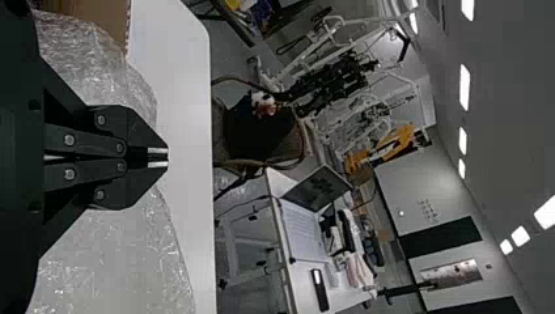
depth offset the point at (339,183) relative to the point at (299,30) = -3.61 m
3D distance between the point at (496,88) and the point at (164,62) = 4.72 m
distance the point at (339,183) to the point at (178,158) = 0.84 m
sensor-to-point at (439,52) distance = 5.69 m
